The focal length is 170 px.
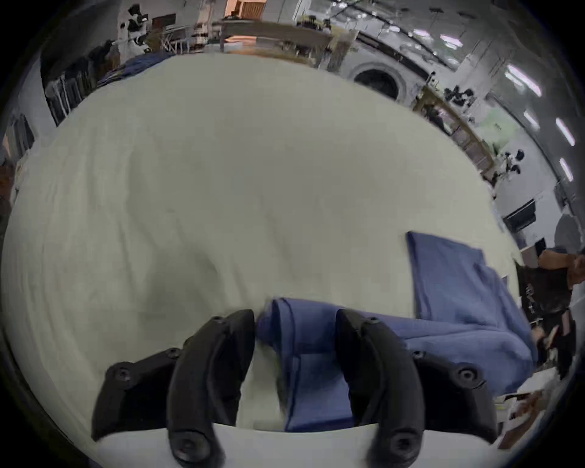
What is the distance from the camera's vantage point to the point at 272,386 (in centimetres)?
8.6

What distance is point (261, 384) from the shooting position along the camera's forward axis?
0.284 feet

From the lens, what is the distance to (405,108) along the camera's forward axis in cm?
49.3
